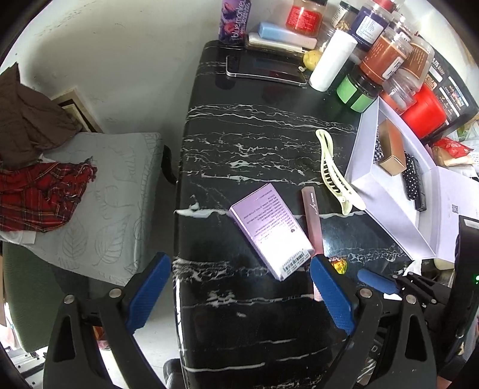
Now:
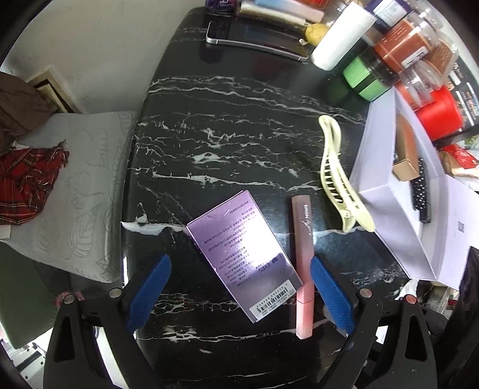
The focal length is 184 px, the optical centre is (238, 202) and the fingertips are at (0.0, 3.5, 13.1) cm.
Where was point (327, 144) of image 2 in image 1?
[323, 149]
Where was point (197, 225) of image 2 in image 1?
[238, 206]
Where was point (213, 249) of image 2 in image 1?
[250, 222]
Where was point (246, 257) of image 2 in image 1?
[272, 228]
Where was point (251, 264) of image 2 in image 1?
[276, 234]
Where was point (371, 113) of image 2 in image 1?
[361, 123]
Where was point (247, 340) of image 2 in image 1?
[275, 304]
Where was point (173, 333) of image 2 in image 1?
[216, 298]
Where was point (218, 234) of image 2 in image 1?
[253, 212]
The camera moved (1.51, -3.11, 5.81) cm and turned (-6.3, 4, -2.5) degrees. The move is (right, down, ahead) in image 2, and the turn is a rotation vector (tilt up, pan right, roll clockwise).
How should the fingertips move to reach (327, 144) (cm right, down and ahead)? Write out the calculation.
Same point in image 1: (323, 149)
Lens distortion: too large to triangulate
Depth by eye ≈ 13.8 cm
Right of the camera ≈ 7.6 cm
Down from the camera ≈ -4.9 cm
Offset = (right, down, depth) - fingertips = (7.6, -4.9, 13.8) - (0.0, 3.5, 13.1) = (7.6, -8.4, 0.7) cm
Between the fingers? no
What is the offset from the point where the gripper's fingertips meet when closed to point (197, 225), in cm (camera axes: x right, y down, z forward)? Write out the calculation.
Same point in image 1: (238, 206)
Lens distortion: small
Without the rotation = (238, 206) rotated by (6.3, -4, 2.5) degrees = (225, 185)
Parallax in y = 185 - 225 = -40 px
Pixels from centre = 185 - 202 = -17 px
Depth = (focal length * move down - pixels from centre * move ahead) / parallax = (184 * (-3.11) - (-17) * 5.81) / (-40) = (-572.24 - (-98.77)) / (-40) = -473.47 / (-40) = 11.8 cm
Right of the camera = (x - centre x) * depth / focal length = (197 - 238) * 11.8 / 184 = -2.6 cm
Down from the camera = (y - centre y) * depth / focal length = (225 - 202) * 11.8 / 184 = 1.5 cm
Offset = (right, down, depth) - fingertips = (-2.6, 1.5, 11.8) - (0.0, 3.5, 13.1) = (-2.6, -2.0, -1.3) cm
Between the fingers? no
